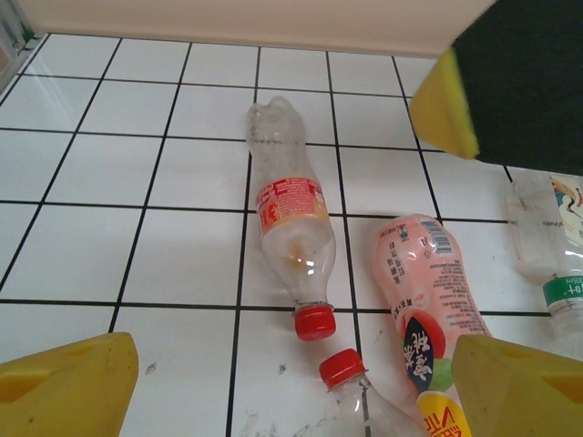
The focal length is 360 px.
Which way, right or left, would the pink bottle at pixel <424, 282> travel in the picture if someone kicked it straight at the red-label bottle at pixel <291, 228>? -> left
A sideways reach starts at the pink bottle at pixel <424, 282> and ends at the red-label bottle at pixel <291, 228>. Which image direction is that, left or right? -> left
